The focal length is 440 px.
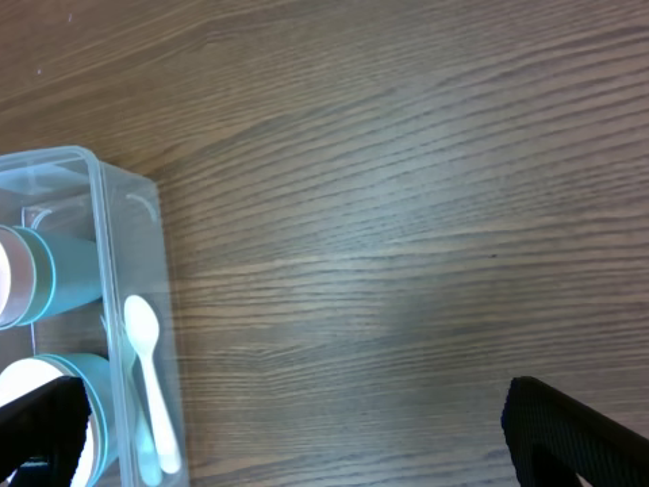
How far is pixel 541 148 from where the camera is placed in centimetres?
33.0

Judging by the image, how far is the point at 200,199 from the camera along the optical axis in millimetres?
382

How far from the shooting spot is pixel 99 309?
0.401 meters

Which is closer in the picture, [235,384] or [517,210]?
[517,210]

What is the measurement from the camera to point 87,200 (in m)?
0.400

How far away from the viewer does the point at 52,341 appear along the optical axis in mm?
412

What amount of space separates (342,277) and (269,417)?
0.134 meters

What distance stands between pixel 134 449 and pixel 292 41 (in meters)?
0.349

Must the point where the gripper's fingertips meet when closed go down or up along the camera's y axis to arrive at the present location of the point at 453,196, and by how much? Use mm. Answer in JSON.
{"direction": "up", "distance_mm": 70}

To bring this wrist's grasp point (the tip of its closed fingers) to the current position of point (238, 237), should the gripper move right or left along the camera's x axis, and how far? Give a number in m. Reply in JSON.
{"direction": "left", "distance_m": 0.067}

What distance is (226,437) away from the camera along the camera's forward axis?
37.5 centimetres

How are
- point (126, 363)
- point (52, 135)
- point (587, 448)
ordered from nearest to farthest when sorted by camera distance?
point (587, 448)
point (126, 363)
point (52, 135)

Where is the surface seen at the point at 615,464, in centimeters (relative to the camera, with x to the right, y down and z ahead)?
(4.2, 3.2, 6.7)

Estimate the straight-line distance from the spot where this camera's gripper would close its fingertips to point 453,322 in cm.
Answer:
26.8

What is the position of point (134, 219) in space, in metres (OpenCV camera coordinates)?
(-0.156, -0.019, 0.349)

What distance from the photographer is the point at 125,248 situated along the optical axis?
323 mm

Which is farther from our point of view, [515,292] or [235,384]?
[235,384]

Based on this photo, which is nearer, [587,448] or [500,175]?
[587,448]

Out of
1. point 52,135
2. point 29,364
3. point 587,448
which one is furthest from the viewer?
point 52,135

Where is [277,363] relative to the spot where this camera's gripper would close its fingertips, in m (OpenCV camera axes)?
(-0.032, 0.066, 0.272)

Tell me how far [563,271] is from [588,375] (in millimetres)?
74

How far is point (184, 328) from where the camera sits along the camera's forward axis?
38.4cm

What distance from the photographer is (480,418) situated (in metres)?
0.335

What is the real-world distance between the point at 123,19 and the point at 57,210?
7.66 inches

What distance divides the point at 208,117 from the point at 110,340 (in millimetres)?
205

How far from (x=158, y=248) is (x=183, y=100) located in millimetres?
135

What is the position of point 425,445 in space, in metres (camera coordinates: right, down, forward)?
(0.076, 0.155, 0.343)
